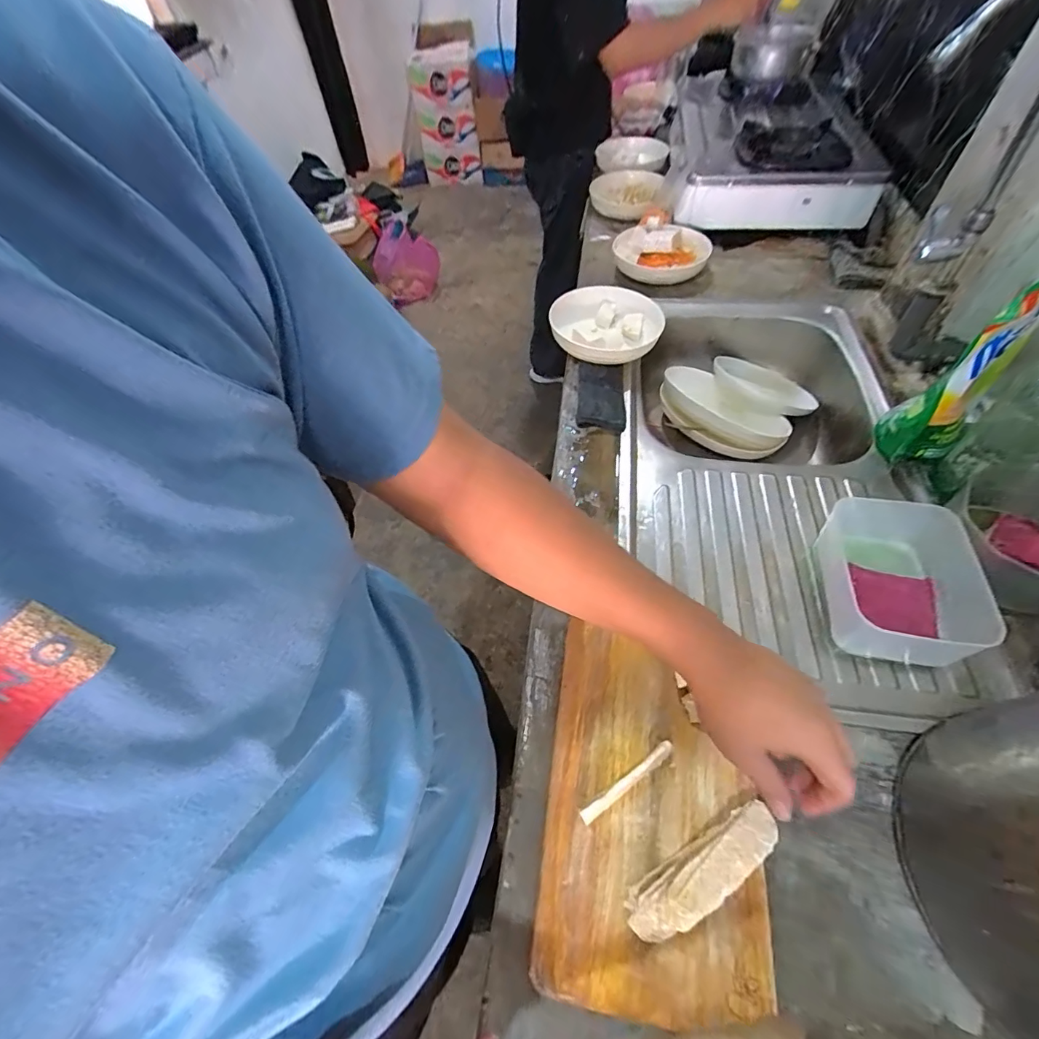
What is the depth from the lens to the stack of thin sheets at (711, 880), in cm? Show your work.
Opposite edges: (632, 931), (773, 816)
True span parallel to the image plane: about 14.1 cm
Span in pixels = sqrt((773 - 632)^2 + (931 - 816)^2) = 182 px
Focal length: about 470 px
Distance from the camera = focal length * true span / span in pixels = 470 * 14.1 / 182 = 36.4 cm
